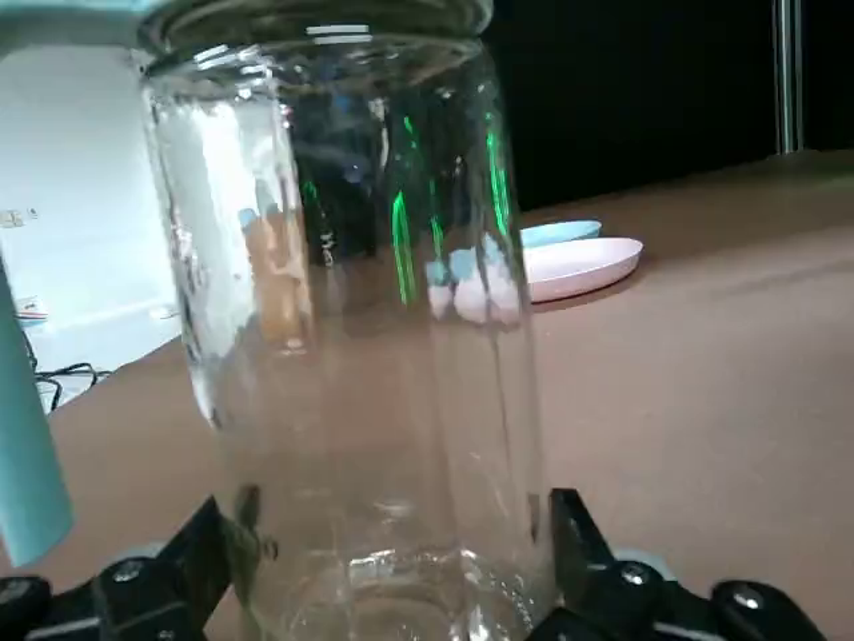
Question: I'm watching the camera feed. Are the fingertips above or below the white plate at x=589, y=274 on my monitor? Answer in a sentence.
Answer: In the picture, the fingertips are below the white plate at x=589, y=274.

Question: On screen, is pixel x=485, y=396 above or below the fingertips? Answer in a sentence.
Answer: In the picture, pixel x=485, y=396 is above the fingertips.

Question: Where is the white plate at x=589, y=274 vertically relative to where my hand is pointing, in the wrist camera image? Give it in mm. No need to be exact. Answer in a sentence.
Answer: The TCP, moving up or down in the tool frame to center on the white plate at x=589, y=274, needs to go 59 mm up.

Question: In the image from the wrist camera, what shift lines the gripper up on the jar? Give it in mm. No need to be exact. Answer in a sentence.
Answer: Centering the claw on the jar means moving it 11 mm to the left and 93 mm up.

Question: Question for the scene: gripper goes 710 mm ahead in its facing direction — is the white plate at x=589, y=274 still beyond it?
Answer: No

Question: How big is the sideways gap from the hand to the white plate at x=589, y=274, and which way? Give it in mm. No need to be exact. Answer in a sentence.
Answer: The lateral offset of the white plate at x=589, y=274 from the gripper fingertips is 141 mm to the right.

